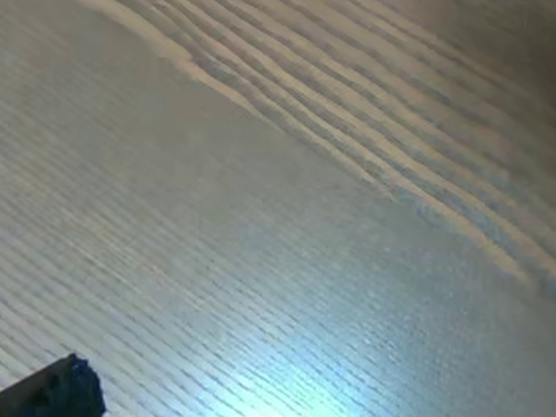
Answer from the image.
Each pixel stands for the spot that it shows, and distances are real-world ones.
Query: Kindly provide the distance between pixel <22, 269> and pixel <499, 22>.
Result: 264 millimetres.
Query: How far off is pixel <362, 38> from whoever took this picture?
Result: 314 millimetres.
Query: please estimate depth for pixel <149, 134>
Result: 335 millimetres.
